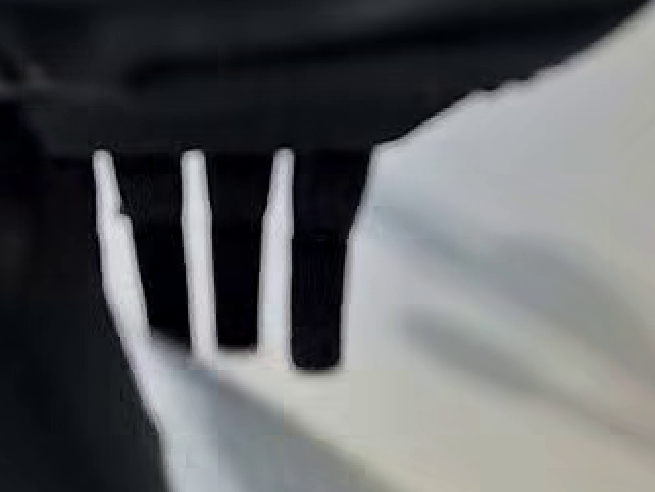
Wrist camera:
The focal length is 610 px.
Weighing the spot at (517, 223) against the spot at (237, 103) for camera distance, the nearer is the spot at (237, 103).
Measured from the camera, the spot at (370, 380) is 0.456 m away.
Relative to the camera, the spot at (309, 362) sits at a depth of 0.170 m.
